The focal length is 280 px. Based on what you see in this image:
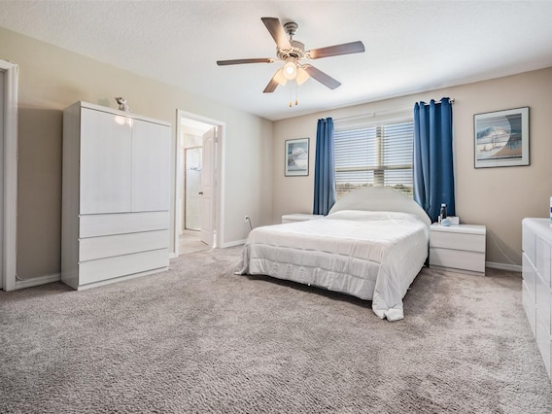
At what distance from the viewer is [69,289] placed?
275cm

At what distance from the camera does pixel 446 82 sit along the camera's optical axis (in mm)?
3638

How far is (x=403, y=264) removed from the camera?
2.34m

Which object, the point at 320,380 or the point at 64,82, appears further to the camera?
the point at 64,82

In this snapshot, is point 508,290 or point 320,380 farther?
point 508,290

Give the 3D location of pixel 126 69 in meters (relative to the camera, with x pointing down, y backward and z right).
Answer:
(-1.73, -3.53, -1.87)

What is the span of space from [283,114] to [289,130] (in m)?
0.37

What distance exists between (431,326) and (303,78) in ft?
7.83

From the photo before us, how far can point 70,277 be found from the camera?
282 centimetres

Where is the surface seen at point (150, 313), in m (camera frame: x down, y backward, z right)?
(0.81, -2.14, -0.96)

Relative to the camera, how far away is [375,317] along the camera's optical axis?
6.71 ft

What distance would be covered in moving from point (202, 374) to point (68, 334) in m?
1.06

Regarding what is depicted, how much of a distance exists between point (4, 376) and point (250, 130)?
464 centimetres

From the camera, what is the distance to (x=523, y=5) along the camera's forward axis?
2158mm

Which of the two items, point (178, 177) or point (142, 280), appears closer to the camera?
point (142, 280)

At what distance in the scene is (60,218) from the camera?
3.04 metres

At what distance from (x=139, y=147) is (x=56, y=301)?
166cm

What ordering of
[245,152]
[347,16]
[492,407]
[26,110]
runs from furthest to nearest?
[245,152], [26,110], [347,16], [492,407]

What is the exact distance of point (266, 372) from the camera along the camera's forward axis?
1.41 m

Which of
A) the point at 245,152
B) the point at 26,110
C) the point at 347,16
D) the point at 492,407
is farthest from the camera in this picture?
the point at 245,152

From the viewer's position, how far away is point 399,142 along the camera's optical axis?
4303 mm

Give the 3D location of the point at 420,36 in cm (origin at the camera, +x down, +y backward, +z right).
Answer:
(-164, -262, 139)

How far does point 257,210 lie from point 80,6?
387 cm
